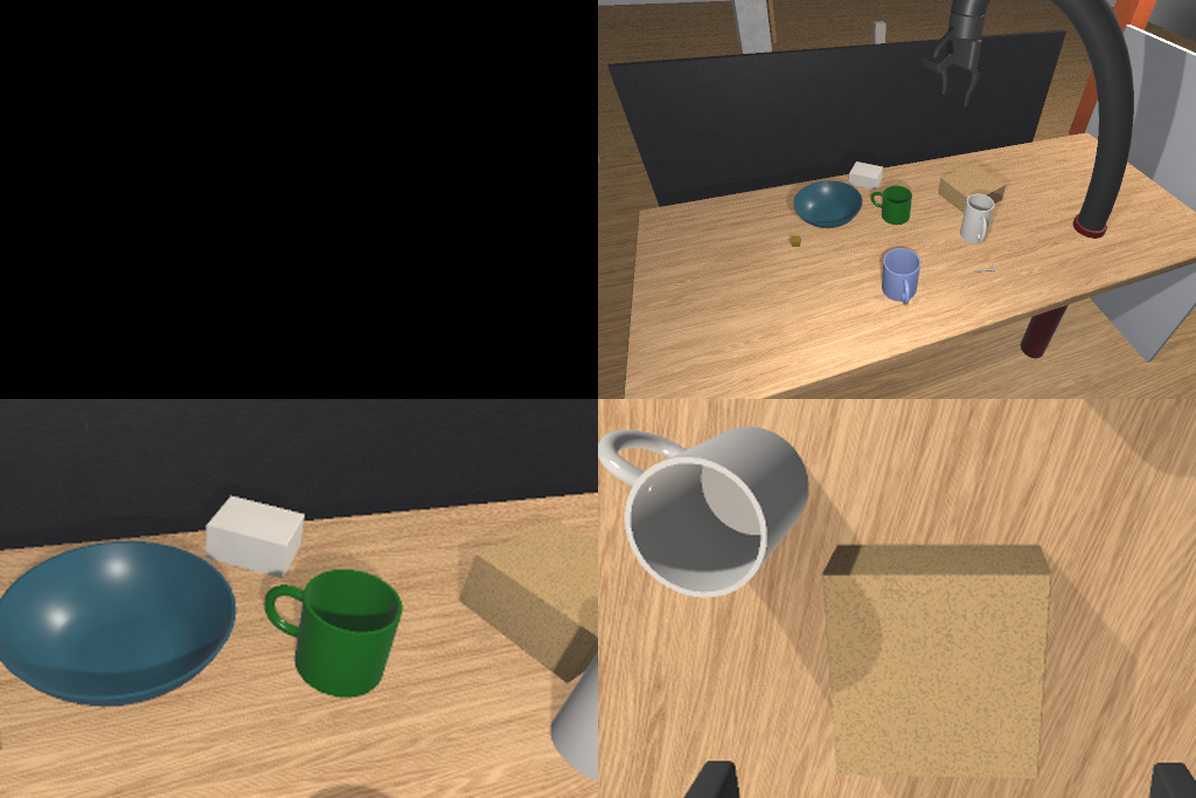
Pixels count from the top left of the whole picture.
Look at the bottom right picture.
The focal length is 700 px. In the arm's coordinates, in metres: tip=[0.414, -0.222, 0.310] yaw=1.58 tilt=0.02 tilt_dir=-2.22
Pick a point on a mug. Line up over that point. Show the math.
Mug: pixel (706, 507)
Going straight down, the gripper lands at: (949, 449)
Error right in the image ≈ -0.157 m
Error up in the image ≈ -0.034 m
Image right, in the arm's axes = (cos(yaw), sin(yaw)) = (cos(1.58), sin(1.58)) = (-0.009, 1.000)
Image up, in the arm's axes = (-sin(yaw), cos(yaw)) = (-1.000, -0.009)
Move = error right × image right + error up × image up = -0.157 × (-0.009, 1.000) + (-0.034) × (-1.000, -0.009) = (0.035, -0.157) m
New position = tip + move = (0.414, -0.222) + (0.035, -0.157) = (0.449, -0.379) m
Distance to move = √(0.035² + (-0.157)²) = 0.161 m
Lined up to begin with (within 0.02 m)? 0.161 ≥ 0.02, so no
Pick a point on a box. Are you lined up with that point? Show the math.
Box: pixel (937, 659)
Going straight down, the gripper lands at: (949, 449)
Error right in the image ≈ -0.007 m
Error up in the image ≈ -0.117 m
Image right, in the arm's axes = (cos(yaw), sin(yaw)) = (cos(1.58), sin(1.58)) = (-0.009, 1.000)
Image up, in the arm's axes = (-sin(yaw), cos(yaw)) = (-1.000, -0.009)
Move = error right × image right + error up × image up = -0.007 × (-0.009, 1.000) + (-0.117) × (-1.000, -0.009) = (0.117, -0.006) m
New position = tip + move = (0.414, -0.222) + (0.117, -0.006) = (0.531, -0.228) m
Distance to move = √(0.117² + (-0.006)²) = 0.117 m
Lined up (within 0.02 m)? 0.117 ≥ 0.02, so no
